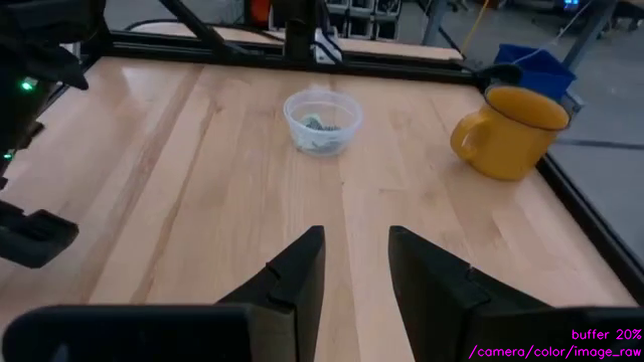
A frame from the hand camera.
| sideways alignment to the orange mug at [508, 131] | 219 millimetres to the right |
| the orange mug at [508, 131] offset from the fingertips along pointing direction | 303 millimetres |
